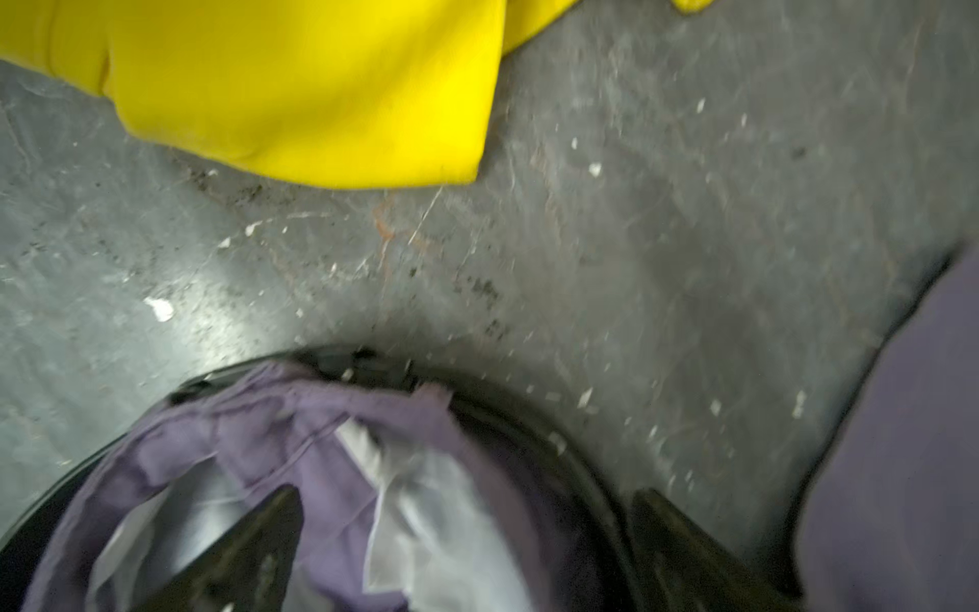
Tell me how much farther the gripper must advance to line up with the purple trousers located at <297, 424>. 29 millimeters
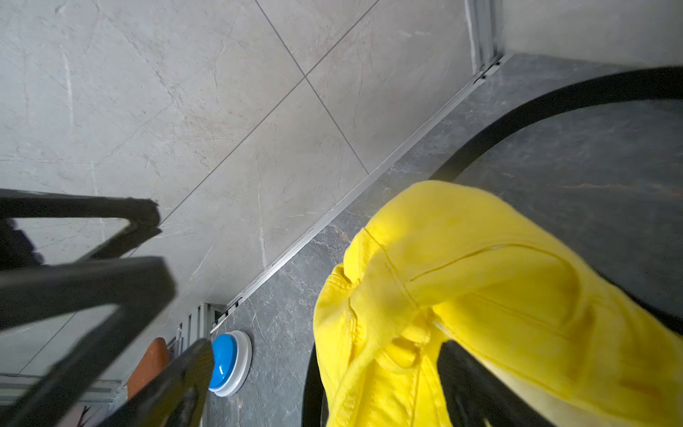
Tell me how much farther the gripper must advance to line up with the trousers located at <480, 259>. 58 millimeters
